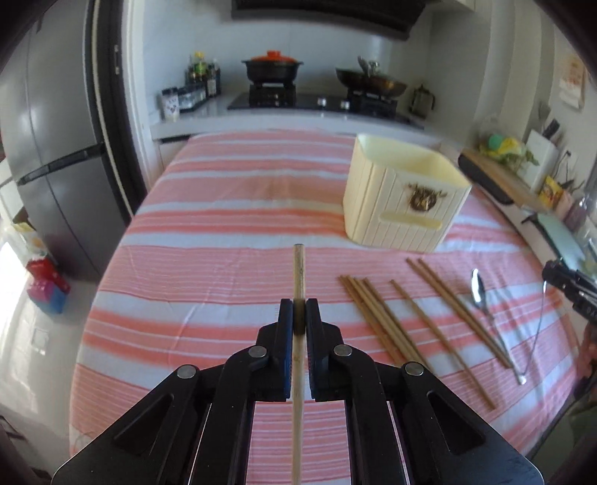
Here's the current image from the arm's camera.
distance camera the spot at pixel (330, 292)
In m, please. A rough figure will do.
0.26 m
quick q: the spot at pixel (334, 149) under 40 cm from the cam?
no
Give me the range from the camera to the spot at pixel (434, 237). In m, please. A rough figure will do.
0.30 m
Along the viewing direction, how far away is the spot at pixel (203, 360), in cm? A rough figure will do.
19 cm
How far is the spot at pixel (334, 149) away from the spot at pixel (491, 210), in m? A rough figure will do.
0.47 m
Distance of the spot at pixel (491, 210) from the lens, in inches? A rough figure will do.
18 in
